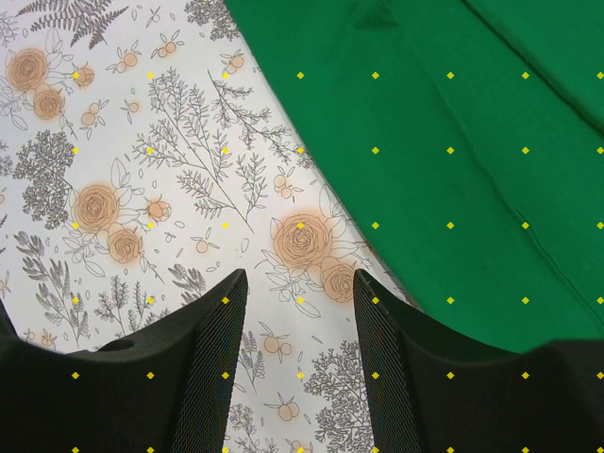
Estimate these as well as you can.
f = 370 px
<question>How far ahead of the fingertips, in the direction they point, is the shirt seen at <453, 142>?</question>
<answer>13.2 centimeters</answer>
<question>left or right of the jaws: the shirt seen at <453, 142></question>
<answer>right</answer>
